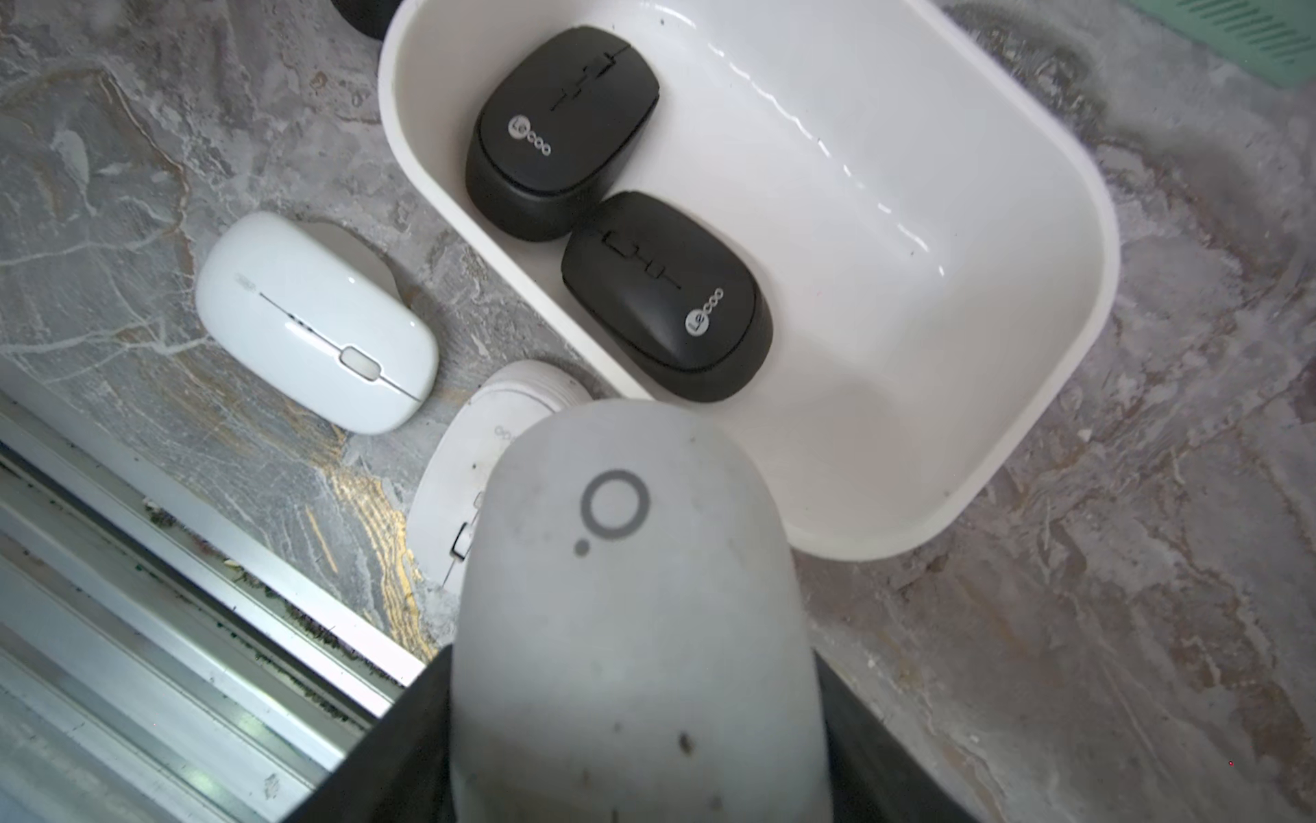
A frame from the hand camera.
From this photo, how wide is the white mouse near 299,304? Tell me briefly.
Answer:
6.9cm
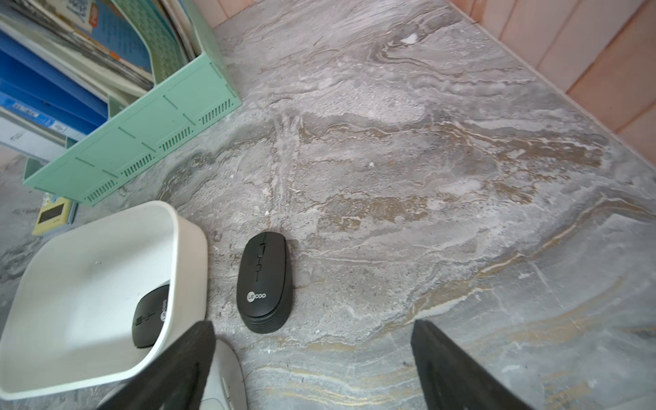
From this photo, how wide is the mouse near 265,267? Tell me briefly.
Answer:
6.0cm
